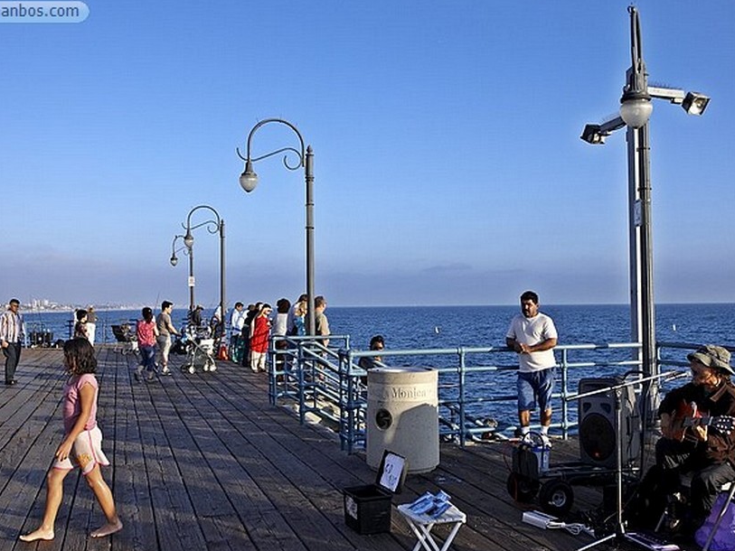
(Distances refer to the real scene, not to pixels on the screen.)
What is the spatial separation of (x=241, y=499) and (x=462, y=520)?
8.67 feet

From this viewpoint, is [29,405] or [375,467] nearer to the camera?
[375,467]

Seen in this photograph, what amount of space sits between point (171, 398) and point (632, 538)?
10.2 metres

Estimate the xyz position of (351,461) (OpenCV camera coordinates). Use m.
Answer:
(-0.17, 1.92, 8.27)

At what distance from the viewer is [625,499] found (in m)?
5.77

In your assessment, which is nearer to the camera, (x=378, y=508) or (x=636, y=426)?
(x=378, y=508)

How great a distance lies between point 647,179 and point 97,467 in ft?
19.7

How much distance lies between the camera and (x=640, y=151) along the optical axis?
8417 millimetres

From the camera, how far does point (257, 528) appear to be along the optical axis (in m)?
5.85

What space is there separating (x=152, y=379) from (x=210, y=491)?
34.3 feet

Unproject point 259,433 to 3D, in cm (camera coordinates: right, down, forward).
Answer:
(-139, 202, 1023)

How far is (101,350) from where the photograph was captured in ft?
90.7

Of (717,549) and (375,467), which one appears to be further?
(375,467)

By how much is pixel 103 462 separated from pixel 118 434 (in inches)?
197

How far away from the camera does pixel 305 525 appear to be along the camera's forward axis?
19.4 feet

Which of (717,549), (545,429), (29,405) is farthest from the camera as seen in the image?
(29,405)

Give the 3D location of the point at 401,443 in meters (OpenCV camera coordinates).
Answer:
(0.32, 1.57, 7.43)

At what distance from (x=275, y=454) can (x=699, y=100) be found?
6.52m

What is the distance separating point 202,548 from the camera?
5408 millimetres

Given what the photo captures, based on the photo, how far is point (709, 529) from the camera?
5124 mm

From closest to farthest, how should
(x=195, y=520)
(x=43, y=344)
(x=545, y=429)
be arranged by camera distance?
(x=195, y=520), (x=545, y=429), (x=43, y=344)

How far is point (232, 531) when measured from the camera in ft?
19.0

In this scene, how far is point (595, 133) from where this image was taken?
10796 mm
